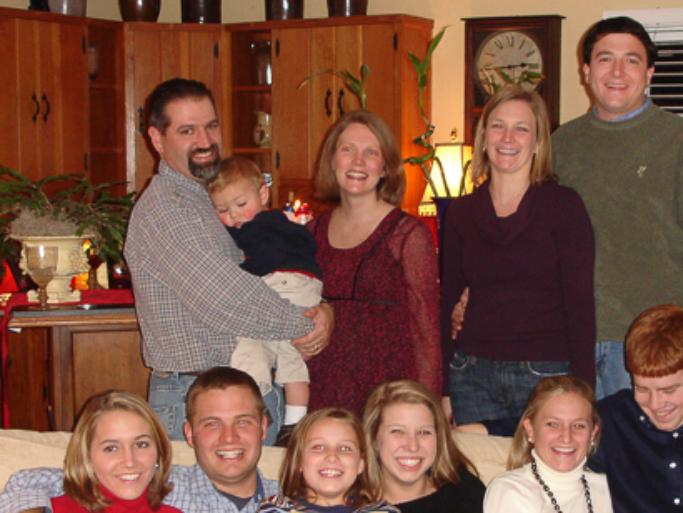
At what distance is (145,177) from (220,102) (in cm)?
58

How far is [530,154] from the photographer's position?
9.21 feet

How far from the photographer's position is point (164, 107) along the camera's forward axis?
2867mm

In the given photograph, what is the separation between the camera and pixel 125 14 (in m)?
6.05

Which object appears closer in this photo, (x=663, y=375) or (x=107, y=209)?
(x=663, y=375)

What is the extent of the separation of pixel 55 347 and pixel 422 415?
2.06 m

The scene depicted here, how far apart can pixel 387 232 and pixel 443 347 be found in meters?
0.35

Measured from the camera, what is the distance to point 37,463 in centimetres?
260

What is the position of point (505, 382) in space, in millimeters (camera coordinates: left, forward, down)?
(-428, 2793, 327)

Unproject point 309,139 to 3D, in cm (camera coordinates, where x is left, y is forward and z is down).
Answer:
(17, 580, -62)

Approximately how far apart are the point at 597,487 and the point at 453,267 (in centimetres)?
73

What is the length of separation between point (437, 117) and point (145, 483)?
12.3 feet

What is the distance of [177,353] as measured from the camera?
2779mm

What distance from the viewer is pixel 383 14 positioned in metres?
5.87

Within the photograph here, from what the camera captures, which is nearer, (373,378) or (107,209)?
(373,378)

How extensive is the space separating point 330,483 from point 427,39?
3746mm

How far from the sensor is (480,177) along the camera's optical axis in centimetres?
291

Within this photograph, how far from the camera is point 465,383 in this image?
2870mm

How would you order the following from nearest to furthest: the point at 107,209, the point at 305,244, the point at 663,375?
the point at 663,375, the point at 305,244, the point at 107,209

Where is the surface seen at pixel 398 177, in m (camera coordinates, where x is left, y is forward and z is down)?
(-0.16, 2.94, -0.21)

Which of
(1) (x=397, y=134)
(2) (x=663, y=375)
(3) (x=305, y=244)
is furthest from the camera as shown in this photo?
(1) (x=397, y=134)

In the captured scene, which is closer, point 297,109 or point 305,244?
point 305,244

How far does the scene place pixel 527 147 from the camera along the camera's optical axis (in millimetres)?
2792
